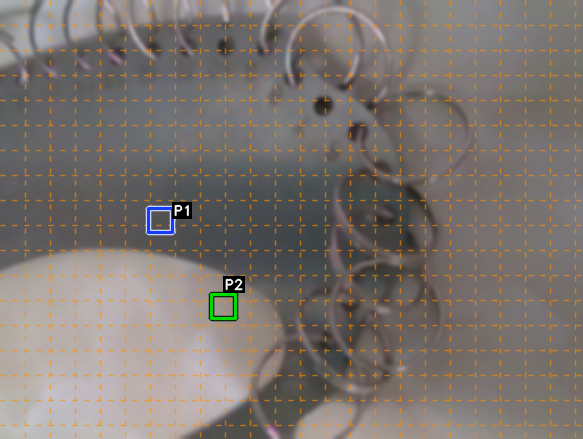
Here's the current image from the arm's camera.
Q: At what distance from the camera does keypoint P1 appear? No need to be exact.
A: 15 centimeters
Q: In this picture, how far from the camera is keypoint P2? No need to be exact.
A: 14 centimeters
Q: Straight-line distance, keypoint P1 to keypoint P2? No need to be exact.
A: 3 centimeters
